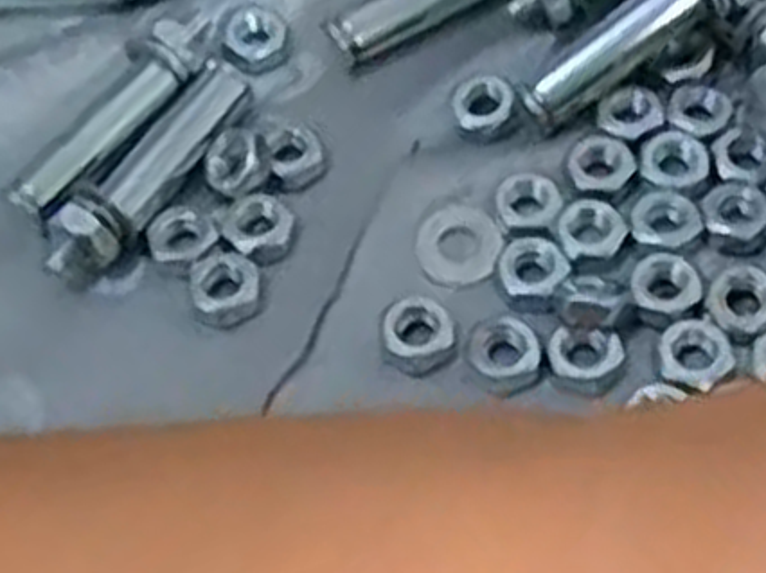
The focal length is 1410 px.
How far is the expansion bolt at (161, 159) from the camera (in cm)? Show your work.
Opposite edges: (245, 75), (51, 271)
Physical size ≈ 5.4 cm
Size in pixels = √((245 − 51)² + (271 − 75)²) = 276 px
Depth = focal length × physical size / size in pixels = 1410 × 5.4 / 276 = 27.6 cm
